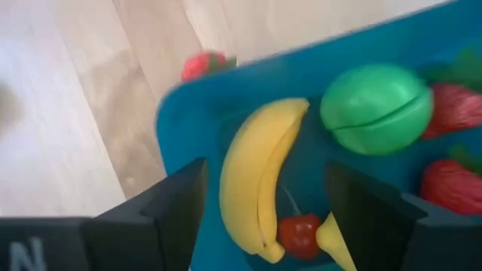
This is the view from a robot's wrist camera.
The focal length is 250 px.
Relative to the gripper's fingertips, the banana seen at [266, 134] is positioned 0 cm right, 1 cm up and 2 cm forward.
Aiming the tool tip at the fruit seen at [375, 108] without moving forward requires 6 cm right and 2 cm up.
The fingertips would draw level with the fruit seen at [375, 108] after a forward move of 2 cm.
